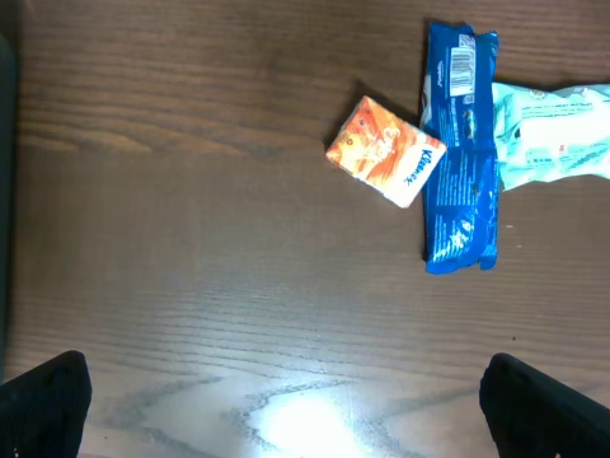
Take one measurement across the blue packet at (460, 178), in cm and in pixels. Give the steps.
Physical span ≈ 18.0 cm
Edges: (460, 27), (460, 267)
Span in the image = 267 − 27 = 240 px
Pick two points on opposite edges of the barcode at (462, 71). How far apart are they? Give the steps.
Physical span ≈ 3.4 cm
Edges: (462, 48), (462, 94)
Span in the image = 94 − 48 = 46 px
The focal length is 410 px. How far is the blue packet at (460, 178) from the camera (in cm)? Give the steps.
Depth = focal length × physical span / span in the image = 410 × 18.0 / 240 = 30.8 cm
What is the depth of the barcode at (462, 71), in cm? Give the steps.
Depth = focal length × physical span / span in the image = 410 × 3.4 / 46 = 30.3 cm
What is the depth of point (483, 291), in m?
0.330
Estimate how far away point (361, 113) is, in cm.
29.9
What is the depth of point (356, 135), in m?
0.300
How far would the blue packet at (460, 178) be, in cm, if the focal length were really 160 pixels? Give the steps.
Depth = focal length × physical span / span in the image = 160 × 18.0 / 240 = 12.0 cm
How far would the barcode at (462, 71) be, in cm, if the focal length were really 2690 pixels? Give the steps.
Depth = focal length × physical span / span in the image = 2690 × 3.4 / 46 = 198.8 cm
